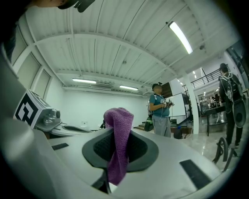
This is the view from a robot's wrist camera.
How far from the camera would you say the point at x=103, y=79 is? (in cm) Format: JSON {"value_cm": 278.2}
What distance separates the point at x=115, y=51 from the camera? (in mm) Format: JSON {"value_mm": 1434}
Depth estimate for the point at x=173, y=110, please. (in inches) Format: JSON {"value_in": 77.2}
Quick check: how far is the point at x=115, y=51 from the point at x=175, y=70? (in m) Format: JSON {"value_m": 2.677}
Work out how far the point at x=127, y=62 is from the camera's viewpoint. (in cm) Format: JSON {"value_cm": 184.5}
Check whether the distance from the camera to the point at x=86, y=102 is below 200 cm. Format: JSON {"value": false}
